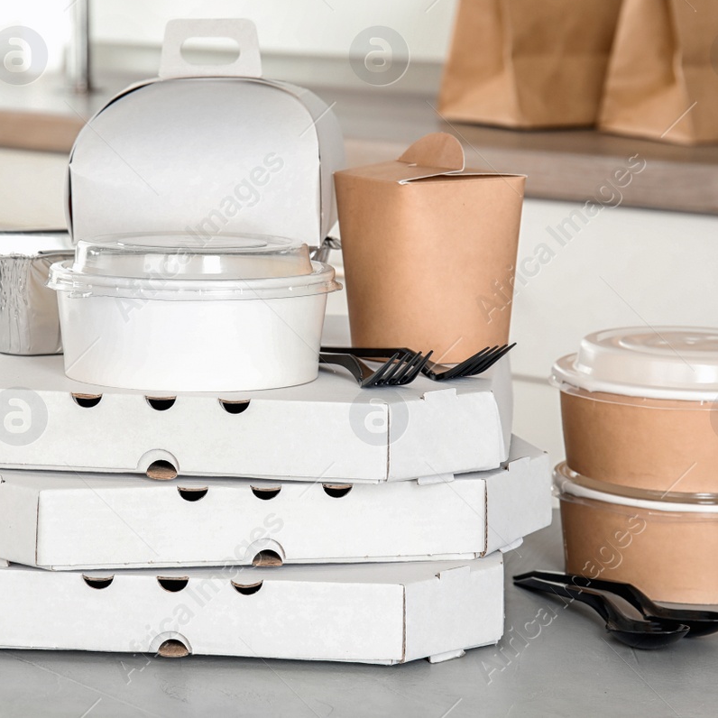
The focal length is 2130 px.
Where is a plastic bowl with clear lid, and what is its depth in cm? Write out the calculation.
Position in the image: (191, 310)
Opposite edges: (61, 310), (324, 313)
Span in pixels = √((324 − 61)² + (313 − 310)²) = 263 px
Real span ≈ 13.9 cm
Depth = focal length × real span / span in pixels = 2130 × 13.9 / 263 = 112.6 cm
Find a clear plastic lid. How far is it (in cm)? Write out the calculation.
Position in the image: (194, 268)
Opposite edges: (52, 268), (333, 268)
Span in pixels = 333 − 52 = 281 px
Real span ≈ 14.8 cm
Depth = focal length × real span / span in pixels = 2130 × 14.8 / 281 = 112.2 cm
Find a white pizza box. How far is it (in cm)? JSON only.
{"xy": [223, 513], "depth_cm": 111.3}
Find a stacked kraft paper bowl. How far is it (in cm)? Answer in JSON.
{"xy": [690, 463], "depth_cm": 120.6}
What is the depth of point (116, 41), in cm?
297.6
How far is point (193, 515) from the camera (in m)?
1.111
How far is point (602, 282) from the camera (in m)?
1.989
